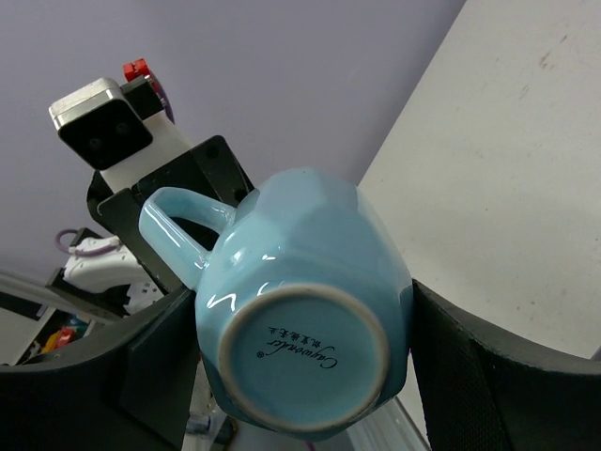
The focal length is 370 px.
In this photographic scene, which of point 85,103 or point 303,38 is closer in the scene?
point 85,103

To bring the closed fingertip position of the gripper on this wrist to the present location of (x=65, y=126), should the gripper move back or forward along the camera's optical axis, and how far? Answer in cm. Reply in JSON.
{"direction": "forward", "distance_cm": 4.9}

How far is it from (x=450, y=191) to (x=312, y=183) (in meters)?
0.44

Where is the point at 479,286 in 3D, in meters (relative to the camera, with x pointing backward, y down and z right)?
(-0.424, 0.063, 0.198)

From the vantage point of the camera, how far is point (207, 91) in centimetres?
70.7

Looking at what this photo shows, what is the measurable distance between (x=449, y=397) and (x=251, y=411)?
0.05 meters

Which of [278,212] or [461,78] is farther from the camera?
[461,78]

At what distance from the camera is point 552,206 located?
38.4 centimetres

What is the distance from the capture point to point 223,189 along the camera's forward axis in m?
0.23

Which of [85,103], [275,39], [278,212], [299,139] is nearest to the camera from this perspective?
[278,212]

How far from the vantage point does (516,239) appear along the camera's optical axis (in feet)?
1.33

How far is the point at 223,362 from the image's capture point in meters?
0.10

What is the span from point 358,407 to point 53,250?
2.691 feet

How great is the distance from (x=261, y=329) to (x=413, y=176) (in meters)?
0.58

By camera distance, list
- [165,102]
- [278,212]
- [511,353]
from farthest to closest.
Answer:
[165,102] → [278,212] → [511,353]

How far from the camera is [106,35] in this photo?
2.077 ft

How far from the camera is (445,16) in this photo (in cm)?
77.0

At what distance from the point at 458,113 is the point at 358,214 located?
55.2cm

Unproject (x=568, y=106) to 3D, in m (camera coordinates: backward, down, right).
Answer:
(-0.418, -0.143, 0.298)

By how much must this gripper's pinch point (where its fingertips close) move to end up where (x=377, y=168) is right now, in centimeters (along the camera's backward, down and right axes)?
(-61.4, -14.7, 14.4)

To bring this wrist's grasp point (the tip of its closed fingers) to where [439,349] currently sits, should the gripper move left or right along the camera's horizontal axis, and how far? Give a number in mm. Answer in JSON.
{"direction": "right", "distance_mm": 37}

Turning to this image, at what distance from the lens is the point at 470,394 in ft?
0.27

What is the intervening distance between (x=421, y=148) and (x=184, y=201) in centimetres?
56.7

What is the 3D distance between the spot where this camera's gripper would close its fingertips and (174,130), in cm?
15.1

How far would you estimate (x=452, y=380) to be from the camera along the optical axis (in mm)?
91

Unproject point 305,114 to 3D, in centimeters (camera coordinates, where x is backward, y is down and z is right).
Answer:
(-76.8, -24.4, -0.5)

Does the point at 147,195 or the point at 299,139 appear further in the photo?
the point at 299,139
